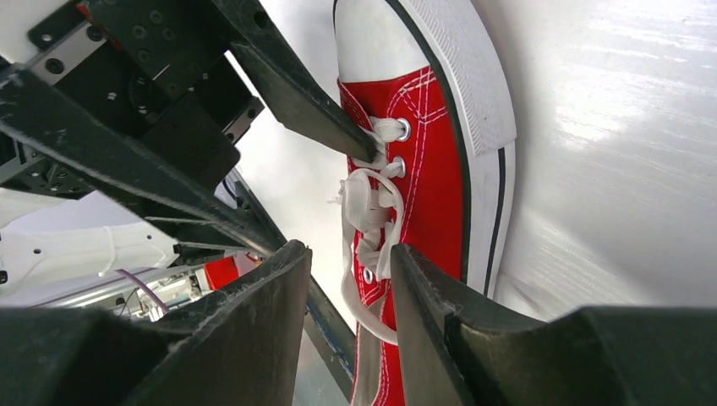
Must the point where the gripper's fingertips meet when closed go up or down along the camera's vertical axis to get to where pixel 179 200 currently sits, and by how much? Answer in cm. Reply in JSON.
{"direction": "up", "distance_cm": 1.9}

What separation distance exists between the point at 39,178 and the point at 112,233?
25.4 centimetres

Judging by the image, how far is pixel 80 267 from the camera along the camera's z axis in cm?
44.5

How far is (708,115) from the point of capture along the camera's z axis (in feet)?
0.336

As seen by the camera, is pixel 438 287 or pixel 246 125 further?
pixel 246 125

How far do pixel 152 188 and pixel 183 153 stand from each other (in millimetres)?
48

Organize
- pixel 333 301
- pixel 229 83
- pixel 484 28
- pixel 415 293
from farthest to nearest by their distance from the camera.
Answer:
pixel 333 301, pixel 229 83, pixel 484 28, pixel 415 293

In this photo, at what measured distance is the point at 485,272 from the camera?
0.586 ft

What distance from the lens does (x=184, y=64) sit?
0.172 m

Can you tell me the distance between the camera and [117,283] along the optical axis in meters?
0.927

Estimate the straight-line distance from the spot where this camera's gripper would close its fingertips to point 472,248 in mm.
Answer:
58

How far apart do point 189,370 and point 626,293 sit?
0.151m

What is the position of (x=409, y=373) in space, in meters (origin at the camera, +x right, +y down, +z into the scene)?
(0.016, 0.050, 0.105)

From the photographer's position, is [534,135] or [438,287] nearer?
[438,287]

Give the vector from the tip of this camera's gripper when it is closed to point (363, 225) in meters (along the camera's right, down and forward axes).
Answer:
(0.006, -0.007, 0.028)

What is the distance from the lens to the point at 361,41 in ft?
0.518

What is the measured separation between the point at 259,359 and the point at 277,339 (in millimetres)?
16

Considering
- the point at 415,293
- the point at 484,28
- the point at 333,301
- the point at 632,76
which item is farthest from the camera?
the point at 333,301

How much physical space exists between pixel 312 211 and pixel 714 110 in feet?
1.097

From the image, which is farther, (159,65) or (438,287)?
(159,65)

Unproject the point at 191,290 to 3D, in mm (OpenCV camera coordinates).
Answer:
(-767, 415, 1695)

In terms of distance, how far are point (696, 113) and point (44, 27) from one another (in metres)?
0.228

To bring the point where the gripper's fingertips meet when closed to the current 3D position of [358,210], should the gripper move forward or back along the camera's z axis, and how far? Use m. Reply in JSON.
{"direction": "forward", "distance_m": 0.026}

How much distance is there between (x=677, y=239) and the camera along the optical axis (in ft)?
0.383

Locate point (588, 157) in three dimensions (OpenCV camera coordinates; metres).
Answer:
(0.086, -0.016, 0.134)

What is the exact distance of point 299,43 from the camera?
0.310 m

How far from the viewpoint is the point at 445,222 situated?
0.160 meters
